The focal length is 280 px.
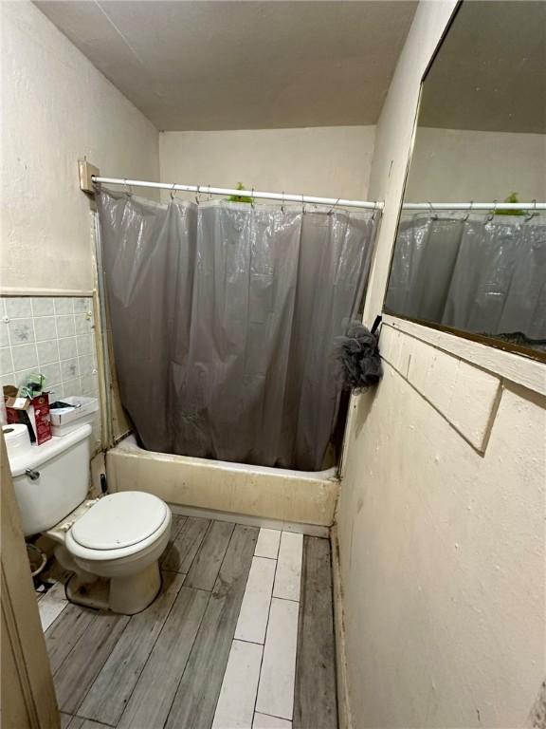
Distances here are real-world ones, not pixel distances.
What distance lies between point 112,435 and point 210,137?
1956mm

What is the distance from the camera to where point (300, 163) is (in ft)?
5.67

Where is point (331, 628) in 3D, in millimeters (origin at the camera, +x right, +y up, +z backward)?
(233, -1054, -1101)

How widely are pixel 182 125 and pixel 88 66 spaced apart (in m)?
0.57

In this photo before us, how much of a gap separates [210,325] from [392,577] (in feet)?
4.01

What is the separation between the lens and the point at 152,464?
5.05 ft

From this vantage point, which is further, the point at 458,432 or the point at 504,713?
the point at 458,432

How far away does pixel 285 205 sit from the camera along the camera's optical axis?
1.30 meters

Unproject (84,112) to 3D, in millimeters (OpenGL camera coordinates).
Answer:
(-864, 1155, -1266)

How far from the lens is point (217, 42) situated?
1124mm

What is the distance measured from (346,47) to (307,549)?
2.26 metres

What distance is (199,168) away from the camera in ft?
6.01

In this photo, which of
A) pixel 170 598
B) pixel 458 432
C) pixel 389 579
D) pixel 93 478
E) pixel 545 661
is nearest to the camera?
pixel 545 661

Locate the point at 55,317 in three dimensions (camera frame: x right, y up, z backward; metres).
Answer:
(-0.97, 0.21, -1.24)

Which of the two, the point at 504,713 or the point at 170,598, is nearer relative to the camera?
the point at 504,713

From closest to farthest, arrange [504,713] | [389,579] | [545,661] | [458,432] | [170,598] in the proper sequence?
[545,661], [504,713], [458,432], [389,579], [170,598]

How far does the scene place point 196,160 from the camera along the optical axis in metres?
1.82

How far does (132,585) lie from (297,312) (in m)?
1.37

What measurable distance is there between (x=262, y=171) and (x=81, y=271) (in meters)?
1.25

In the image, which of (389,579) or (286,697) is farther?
(286,697)

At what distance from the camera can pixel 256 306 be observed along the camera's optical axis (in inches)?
54.6

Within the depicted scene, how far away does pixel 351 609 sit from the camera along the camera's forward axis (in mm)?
917

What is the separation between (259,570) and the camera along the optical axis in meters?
1.30
